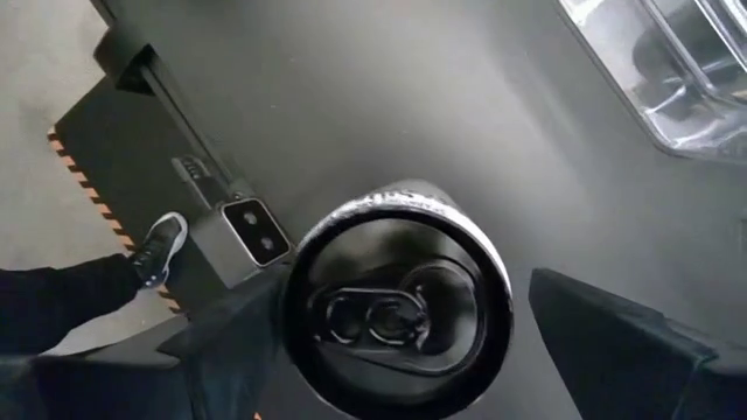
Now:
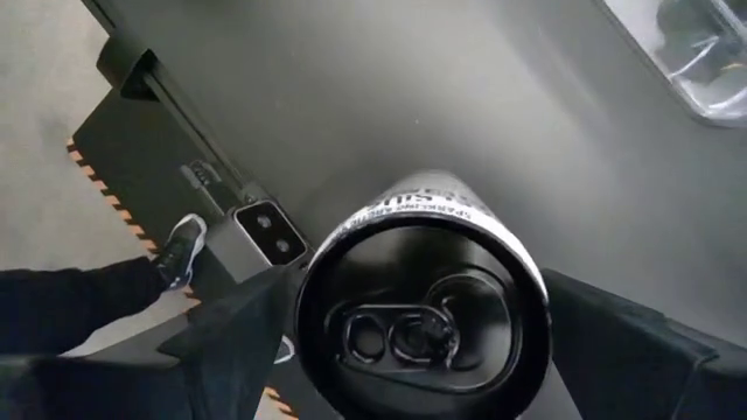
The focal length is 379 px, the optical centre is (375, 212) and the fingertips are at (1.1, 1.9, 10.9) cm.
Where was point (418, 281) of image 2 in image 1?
[396, 269]
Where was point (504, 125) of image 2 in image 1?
[485, 142]
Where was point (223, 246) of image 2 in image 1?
[209, 240]
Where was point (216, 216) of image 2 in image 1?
[203, 209]
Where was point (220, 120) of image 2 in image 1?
[213, 118]
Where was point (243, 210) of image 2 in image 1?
[230, 205]
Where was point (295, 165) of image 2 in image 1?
[284, 166]
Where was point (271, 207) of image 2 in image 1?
[257, 205]
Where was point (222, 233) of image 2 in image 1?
[208, 227]
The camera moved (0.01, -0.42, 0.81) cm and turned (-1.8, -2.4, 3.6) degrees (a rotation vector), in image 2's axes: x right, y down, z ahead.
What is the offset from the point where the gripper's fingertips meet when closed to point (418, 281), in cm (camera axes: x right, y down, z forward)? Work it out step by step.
Same point in image 1: (396, 269)
Lens distortion: small
Corrected for the turn = (396, 269) rotated by (1.8, 2.4, -3.6) degrees = (415, 255)
Disparity in y = 255 − 281 = -26 px
Pixels from centre = 255 − 212 = 43 px
Depth = (focal length × move down − pixels from centre × move ahead) / disparity = (379 × (-0.42) − 43 × 0.81) / (-26) = (-159.18 − 34.83) / (-26) = -194.01 / (-26) = 7.5 cm
Right of the camera = (x − centre x) × depth / focal length = (418 − 375) × 7.5 / 379 = 0.9 cm
Down from the camera = (y − centre y) × depth / focal length = (281 − 212) × 7.5 / 379 = 1.4 cm
From the fingertips = (right, down, depth) − fingertips = (0.9, 1.4, 7.5) − (1.1, 1.9, 10.9) = (-0.2, -0.5, -3.4) cm
Between the fingers? maybe
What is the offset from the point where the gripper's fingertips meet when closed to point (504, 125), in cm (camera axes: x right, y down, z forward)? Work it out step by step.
Same point in image 1: (485, 142)
Lens distortion: small
Corrected for the turn = (485, 142) rotated by (1.8, 2.4, -3.6) degrees = (498, 121)
Disparity in x = 498 − 504 = -6 px, too small to triangulate
Estimated depth ≈ 21.8 cm
Right of the camera = (x − centre x) × depth / focal length = (504 − 375) × 21.8 / 379 = 7.4 cm
Down from the camera = (y − centre y) × depth / focal length = (125 − 212) × 21.8 / 379 = -5.0 cm
From the fingertips = (right, down, depth) − fingertips = (7.4, -5.0, 21.8) − (1.1, 1.9, 10.9) = (6.3, -6.9, 10.9) cm
Between the fingers? no
